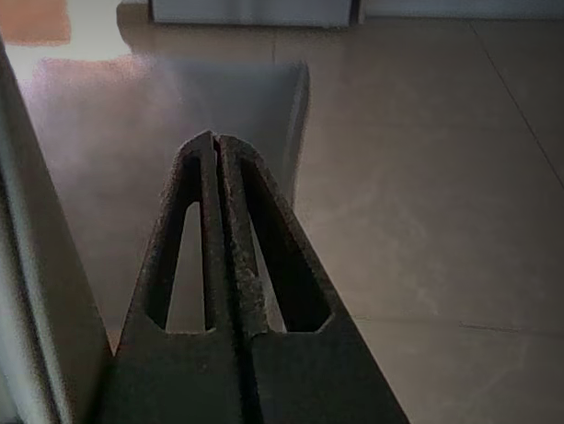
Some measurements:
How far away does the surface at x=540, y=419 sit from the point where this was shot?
0.90 m.
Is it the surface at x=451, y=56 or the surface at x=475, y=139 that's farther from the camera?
The surface at x=451, y=56.
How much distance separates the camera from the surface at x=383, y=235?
1.16 m.
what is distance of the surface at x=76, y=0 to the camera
1.93 m.
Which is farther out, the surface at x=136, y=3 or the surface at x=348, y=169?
The surface at x=136, y=3.
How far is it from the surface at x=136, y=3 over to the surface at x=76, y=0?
0.23 m.
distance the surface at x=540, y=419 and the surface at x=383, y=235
0.39 m.
